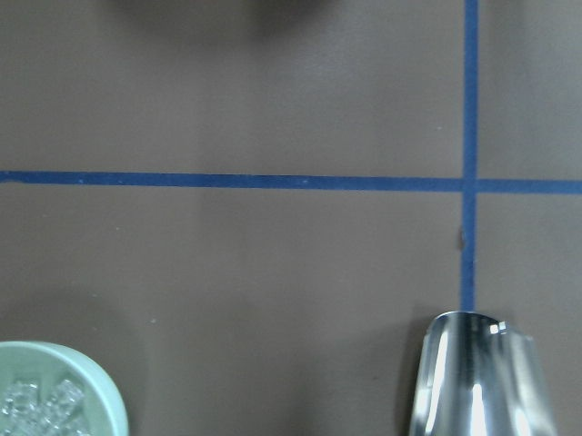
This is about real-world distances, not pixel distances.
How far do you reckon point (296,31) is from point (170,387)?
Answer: 281 millimetres.
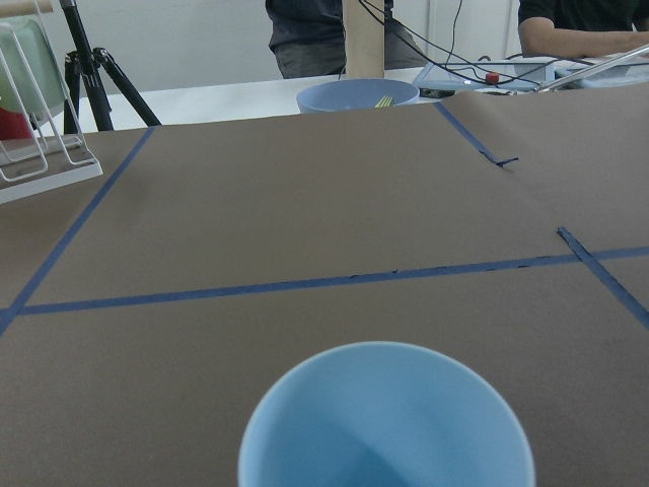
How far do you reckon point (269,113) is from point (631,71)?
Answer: 802 millimetres.
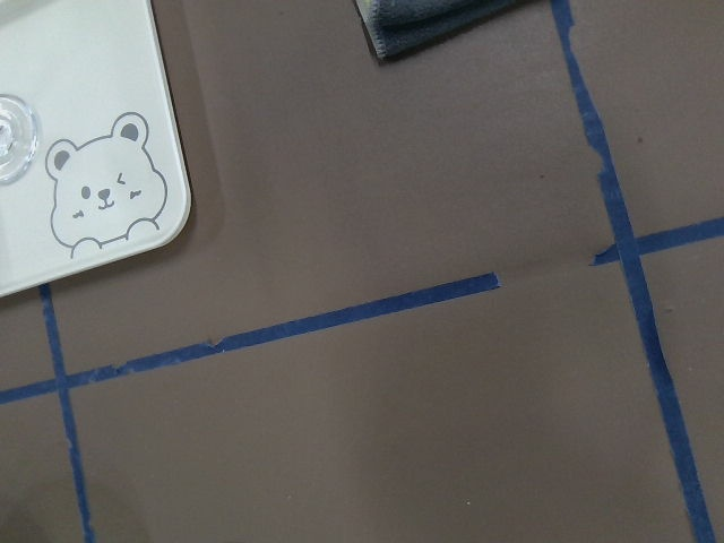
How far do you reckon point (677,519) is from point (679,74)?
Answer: 244 millimetres.
